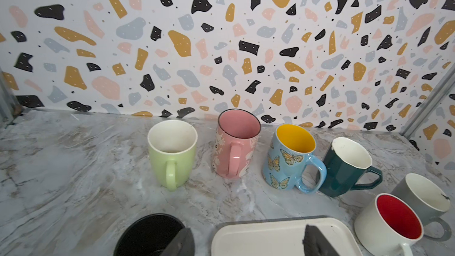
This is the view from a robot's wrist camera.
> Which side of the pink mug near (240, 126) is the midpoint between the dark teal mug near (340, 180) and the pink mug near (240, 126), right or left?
Right.
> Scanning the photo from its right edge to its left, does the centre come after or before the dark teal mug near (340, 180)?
After.
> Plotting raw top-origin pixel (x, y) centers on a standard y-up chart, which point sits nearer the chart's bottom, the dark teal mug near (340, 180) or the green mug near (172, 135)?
The green mug.
